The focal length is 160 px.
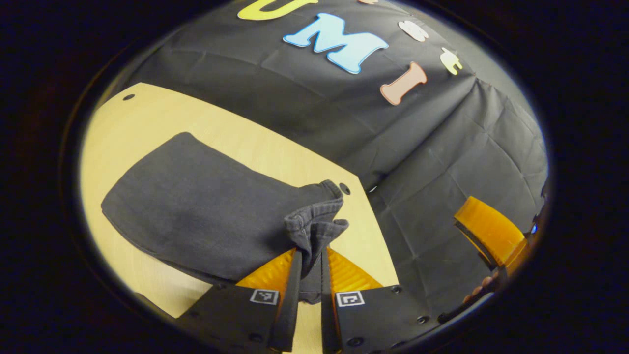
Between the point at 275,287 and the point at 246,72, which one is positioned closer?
the point at 275,287

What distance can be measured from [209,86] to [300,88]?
41.4 cm

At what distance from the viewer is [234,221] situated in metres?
0.176

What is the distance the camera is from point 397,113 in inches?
25.99

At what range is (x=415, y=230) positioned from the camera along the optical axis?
0.664m

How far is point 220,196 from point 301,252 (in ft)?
0.453

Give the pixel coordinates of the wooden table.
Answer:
[162,118]

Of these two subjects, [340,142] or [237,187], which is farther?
[340,142]

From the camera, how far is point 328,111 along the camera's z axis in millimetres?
632

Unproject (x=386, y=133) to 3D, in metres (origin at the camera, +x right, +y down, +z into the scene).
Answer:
(0.387, -0.279, 0.746)

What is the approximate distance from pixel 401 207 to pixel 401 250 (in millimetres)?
271

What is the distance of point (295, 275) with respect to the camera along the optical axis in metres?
0.087

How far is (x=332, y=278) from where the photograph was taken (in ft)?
0.281

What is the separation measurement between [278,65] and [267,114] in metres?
0.251

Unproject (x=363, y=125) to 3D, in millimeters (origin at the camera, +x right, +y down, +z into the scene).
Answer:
(241, -301, 701)

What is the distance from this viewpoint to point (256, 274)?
0.282ft

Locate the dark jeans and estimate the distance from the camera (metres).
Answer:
[206, 216], 0.149 metres

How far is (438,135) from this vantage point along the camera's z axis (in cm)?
69.6

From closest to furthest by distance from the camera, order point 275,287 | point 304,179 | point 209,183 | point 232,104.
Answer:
point 275,287, point 209,183, point 304,179, point 232,104
